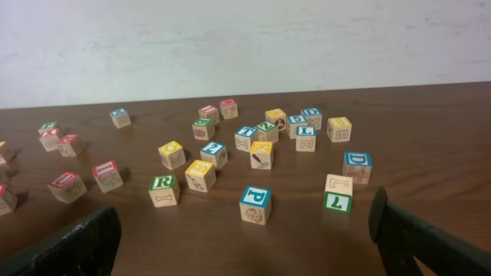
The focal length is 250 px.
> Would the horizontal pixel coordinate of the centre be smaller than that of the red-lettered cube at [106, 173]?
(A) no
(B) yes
(A)
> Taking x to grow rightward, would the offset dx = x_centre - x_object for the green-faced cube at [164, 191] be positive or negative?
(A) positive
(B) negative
(A)
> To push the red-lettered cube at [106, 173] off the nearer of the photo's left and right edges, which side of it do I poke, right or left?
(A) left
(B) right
(B)
